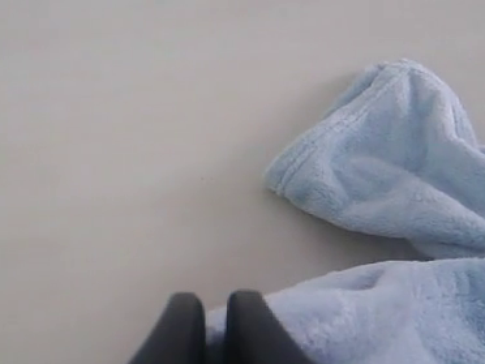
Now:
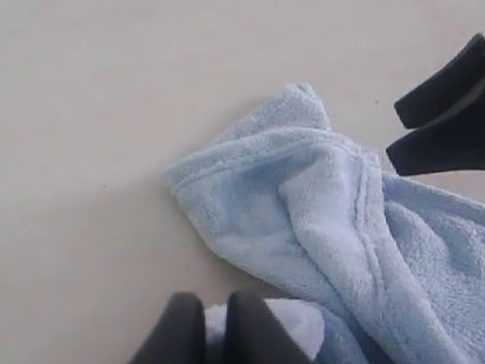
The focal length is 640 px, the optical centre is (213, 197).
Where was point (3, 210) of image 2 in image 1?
[111, 198]
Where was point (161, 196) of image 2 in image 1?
[263, 193]
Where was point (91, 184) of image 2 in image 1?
[196, 178]
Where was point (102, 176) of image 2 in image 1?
[206, 170]
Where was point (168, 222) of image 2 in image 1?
[270, 219]
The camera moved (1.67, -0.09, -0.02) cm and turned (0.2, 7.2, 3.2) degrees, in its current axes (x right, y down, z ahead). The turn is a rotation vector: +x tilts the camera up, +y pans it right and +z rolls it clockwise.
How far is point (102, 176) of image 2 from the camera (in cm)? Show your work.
Match in image 1: (206, 170)
Lens distortion: small
With the camera's turn undone = (206, 170) rotated by (-0.2, -7.2, -3.2) degrees = (124, 175)
Shift in x = 124 - 102 = 22 px
Pixels from centre = 124 - 213 = -89 px
Depth = (focal length × move right - pixels from centre × move ahead) / shift = (640 × 1.67 - (-89) × (-0.02)) / 22 = (1068.8 - 1.78) / 22 = 1067.02 / 22 = 48.5 cm
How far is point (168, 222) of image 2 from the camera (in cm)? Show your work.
Match in image 1: (270, 219)
Lens distortion: small
With the camera's turn undone = (270, 219) rotated by (-0.2, -7.2, -3.2) degrees = (191, 220)
Shift in x = 191 - 168 = 23 px
Pixels from centre = 191 - 213 = -22 px
Depth = (focal length × move right - pixels from centre × move ahead) / shift = (640 × 1.67 - (-22) × (-0.02)) / 23 = (1068.8 - 0.44) / 23 = 1068.36 / 23 = 46.5 cm
